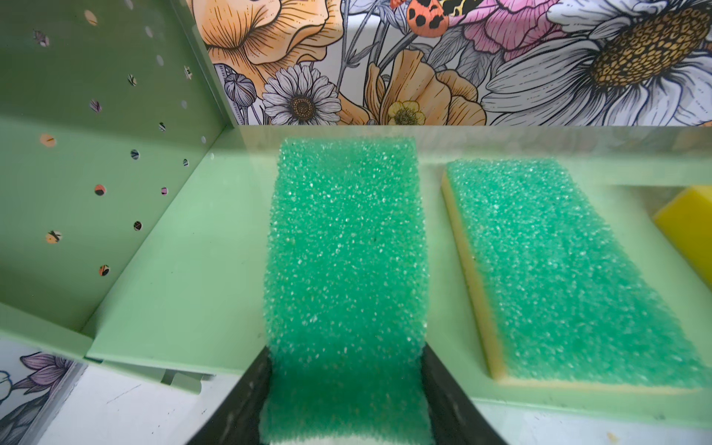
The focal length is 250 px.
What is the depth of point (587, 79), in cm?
33.3
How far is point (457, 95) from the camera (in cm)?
36.7
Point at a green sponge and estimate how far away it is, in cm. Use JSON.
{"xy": [574, 323], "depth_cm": 9.9}
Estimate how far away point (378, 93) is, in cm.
37.9
